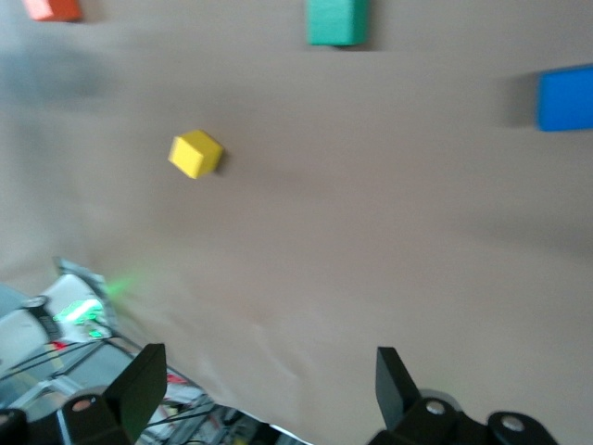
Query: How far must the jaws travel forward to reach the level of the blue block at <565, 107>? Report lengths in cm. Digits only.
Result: 15.9
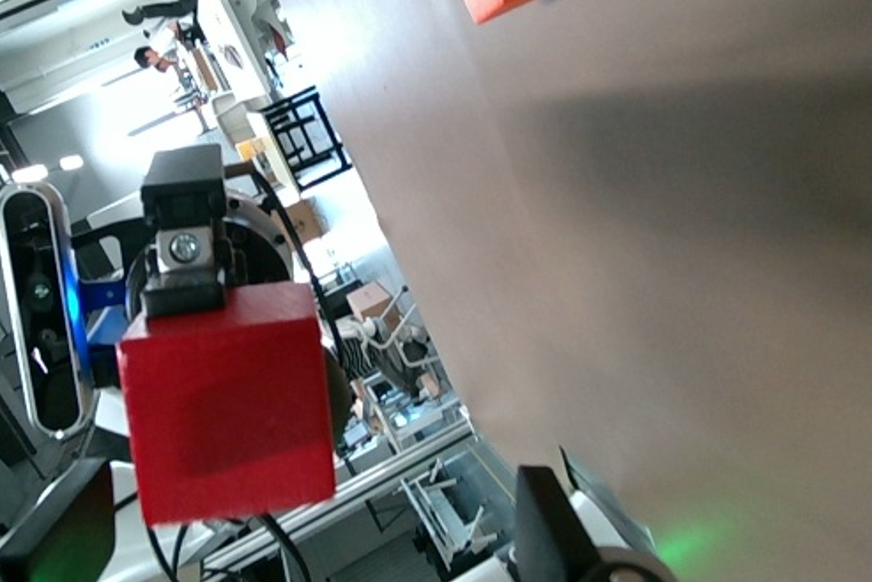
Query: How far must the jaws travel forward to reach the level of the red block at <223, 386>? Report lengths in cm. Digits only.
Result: 3.7
